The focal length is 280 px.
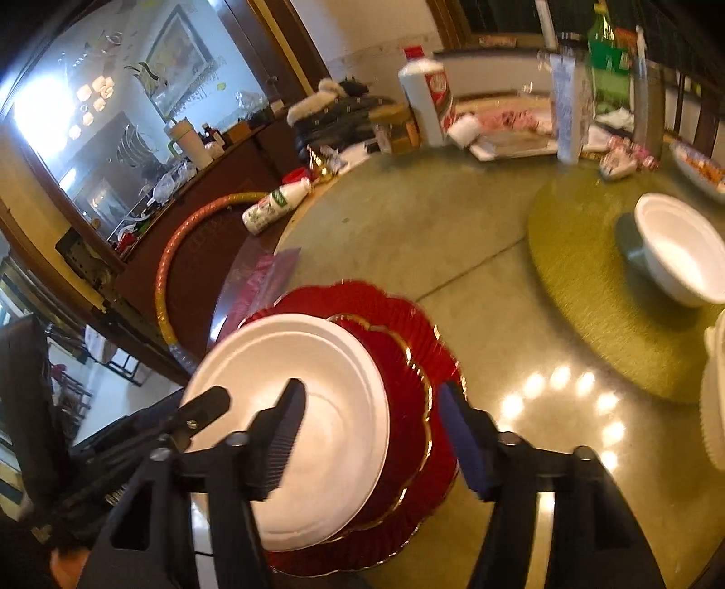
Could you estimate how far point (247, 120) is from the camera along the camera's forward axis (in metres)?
1.02

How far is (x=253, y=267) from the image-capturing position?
437mm

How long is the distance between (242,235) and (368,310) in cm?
110.7

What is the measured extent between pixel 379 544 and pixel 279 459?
8.1 centimetres

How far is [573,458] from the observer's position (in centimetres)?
6.4

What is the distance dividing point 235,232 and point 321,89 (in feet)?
2.52

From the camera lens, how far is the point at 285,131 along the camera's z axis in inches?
46.04

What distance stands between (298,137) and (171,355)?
1.04 meters

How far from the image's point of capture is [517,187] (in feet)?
1.04

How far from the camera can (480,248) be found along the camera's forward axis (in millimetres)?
286

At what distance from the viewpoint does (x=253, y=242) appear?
491 millimetres

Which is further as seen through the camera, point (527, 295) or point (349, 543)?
point (527, 295)

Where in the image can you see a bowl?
(684, 249)

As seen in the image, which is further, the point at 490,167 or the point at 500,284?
the point at 490,167

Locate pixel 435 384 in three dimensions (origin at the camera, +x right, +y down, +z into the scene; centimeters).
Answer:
(3.8, 4.2, 15.5)

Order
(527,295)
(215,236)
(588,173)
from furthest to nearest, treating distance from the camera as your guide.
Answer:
(215,236)
(588,173)
(527,295)

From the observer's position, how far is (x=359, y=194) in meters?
0.42

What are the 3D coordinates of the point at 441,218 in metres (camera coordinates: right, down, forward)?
(0.090, -0.120, 0.333)
